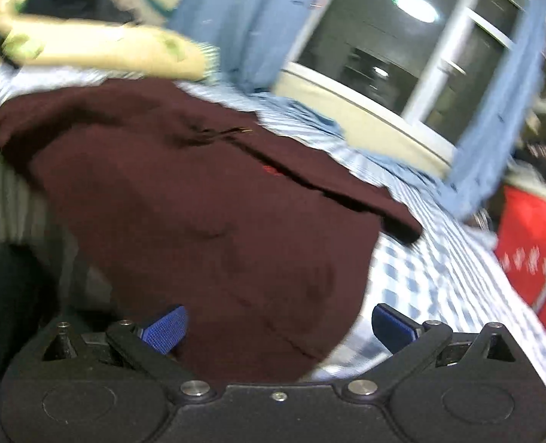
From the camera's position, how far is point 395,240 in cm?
36.5

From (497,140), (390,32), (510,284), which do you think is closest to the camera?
(510,284)

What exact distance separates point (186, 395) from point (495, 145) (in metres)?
1.568

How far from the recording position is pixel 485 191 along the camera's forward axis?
1067mm

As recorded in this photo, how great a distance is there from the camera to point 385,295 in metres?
0.224

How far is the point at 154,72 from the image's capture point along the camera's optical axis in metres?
0.788

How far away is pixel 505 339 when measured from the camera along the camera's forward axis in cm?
6.2

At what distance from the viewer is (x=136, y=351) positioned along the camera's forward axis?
67 mm

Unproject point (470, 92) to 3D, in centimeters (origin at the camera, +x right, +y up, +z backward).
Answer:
(119.4, 81.5, -130.1)

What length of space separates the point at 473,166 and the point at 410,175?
1.130ft

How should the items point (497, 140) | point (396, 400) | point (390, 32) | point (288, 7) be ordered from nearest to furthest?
1. point (396, 400)
2. point (497, 140)
3. point (288, 7)
4. point (390, 32)

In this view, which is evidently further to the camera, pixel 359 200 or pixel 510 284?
pixel 510 284

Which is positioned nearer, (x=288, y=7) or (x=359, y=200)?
(x=359, y=200)

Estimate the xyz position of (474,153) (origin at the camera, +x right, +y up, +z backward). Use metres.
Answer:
(0.998, 0.355, -1.139)

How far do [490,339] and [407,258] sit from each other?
0.279 m

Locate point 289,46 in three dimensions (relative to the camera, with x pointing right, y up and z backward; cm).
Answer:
(8.9, 99.0, -138.7)

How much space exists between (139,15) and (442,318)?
1.965 m

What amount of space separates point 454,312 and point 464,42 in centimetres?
184.8

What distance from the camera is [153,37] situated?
753 mm

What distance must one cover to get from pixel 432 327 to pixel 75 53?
0.814 meters

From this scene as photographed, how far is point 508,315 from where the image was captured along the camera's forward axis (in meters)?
0.353

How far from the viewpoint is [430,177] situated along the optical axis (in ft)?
4.321
